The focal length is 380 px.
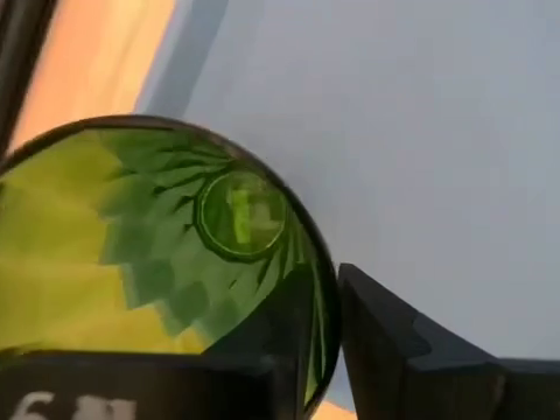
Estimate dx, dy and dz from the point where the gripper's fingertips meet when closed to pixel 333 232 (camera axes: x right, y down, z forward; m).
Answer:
(0.023, -0.005, 0.140)

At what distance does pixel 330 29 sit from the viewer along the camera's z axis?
23.7cm

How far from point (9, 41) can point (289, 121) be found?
19.0 cm

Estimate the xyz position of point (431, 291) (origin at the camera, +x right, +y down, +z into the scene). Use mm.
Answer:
(100, 54, 246)

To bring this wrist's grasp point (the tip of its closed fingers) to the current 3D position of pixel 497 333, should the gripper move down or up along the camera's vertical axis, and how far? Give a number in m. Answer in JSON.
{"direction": "down", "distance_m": 0.061}

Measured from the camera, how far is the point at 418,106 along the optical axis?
0.236m

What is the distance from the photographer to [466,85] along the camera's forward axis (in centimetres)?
23.2

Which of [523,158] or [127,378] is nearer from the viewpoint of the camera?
[127,378]

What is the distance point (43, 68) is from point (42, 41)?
1.7 centimetres

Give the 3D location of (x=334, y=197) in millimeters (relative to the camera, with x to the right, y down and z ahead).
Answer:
(36, -8, 247)

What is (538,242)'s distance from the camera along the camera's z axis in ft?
0.772

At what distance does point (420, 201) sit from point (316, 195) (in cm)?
6.7

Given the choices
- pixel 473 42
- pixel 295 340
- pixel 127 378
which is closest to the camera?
pixel 127 378

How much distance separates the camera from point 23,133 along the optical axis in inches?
10.40

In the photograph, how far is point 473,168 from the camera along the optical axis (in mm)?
236

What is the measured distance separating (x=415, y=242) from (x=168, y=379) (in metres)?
0.231

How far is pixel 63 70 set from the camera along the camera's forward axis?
25.7 cm

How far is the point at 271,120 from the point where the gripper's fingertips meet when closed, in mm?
159

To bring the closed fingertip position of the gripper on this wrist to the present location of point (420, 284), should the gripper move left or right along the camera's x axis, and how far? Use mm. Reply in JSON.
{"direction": "right", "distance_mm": 80}

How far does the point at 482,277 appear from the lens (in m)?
0.241

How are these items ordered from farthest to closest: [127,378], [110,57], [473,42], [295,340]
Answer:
1. [110,57]
2. [473,42]
3. [295,340]
4. [127,378]

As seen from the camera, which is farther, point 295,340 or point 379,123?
point 379,123

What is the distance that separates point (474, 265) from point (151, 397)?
248mm

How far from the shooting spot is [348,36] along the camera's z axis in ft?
0.777

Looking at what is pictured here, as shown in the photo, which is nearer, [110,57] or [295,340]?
[295,340]

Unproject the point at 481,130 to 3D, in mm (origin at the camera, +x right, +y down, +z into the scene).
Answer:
(126, -50, 233)

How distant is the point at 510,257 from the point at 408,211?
7.1cm
